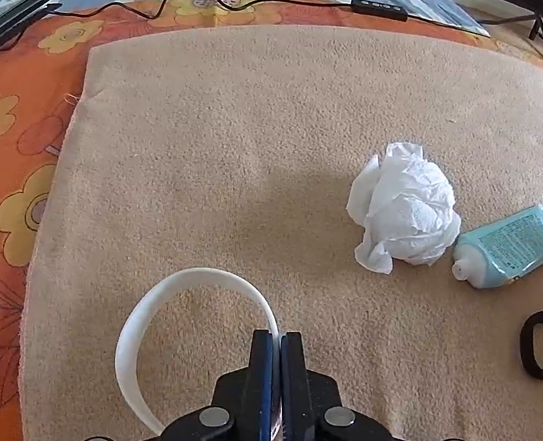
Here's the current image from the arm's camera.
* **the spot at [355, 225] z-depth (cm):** 17.8
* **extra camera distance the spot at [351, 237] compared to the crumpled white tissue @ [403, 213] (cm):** 2.6
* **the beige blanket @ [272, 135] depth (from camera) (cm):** 21.0
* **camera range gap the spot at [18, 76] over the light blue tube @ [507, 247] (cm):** 9.4
